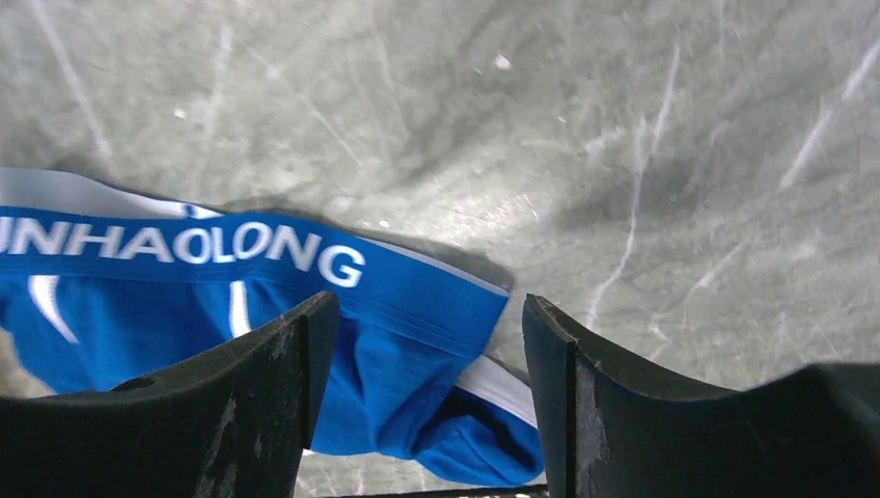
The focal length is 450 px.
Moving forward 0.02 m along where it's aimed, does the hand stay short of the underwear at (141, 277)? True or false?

True.

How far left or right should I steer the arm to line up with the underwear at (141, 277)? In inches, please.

Left by 5.1 in.

